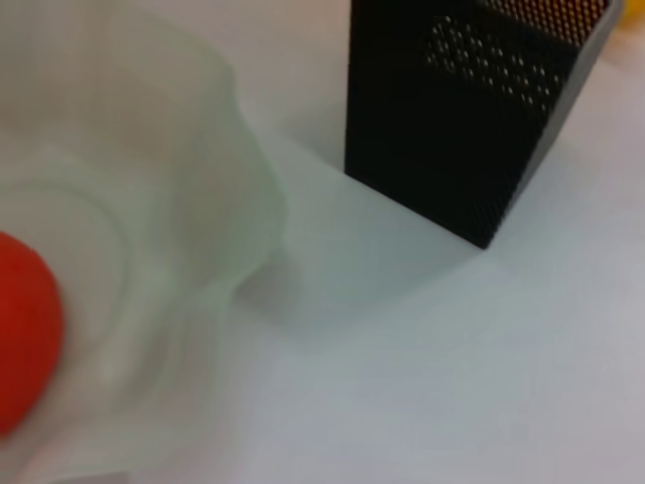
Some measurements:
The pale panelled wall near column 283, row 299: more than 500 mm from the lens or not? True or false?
I can't spot any pale panelled wall.
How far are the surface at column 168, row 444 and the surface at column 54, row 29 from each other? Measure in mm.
173 mm
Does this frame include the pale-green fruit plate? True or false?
True
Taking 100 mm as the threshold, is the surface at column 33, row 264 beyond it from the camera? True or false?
True
